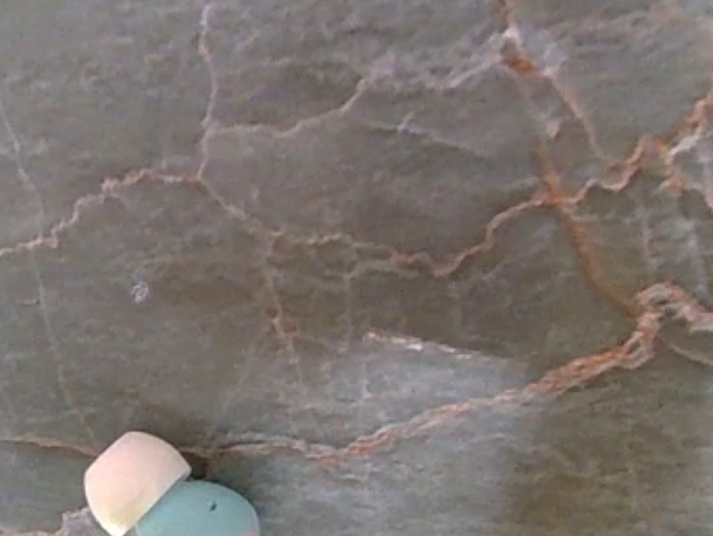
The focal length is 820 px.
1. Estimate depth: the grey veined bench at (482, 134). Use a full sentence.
In this image, the depth of the grey veined bench at (482, 134) is roughly 2.9 inches.
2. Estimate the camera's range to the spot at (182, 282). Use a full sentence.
The spot at (182, 282) lies at roughly 3.4 inches from the camera.
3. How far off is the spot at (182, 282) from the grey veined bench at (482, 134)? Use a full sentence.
The 3D distance between the grey veined bench at (482, 134) and the spot at (182, 282) comes to 1.4 inches.
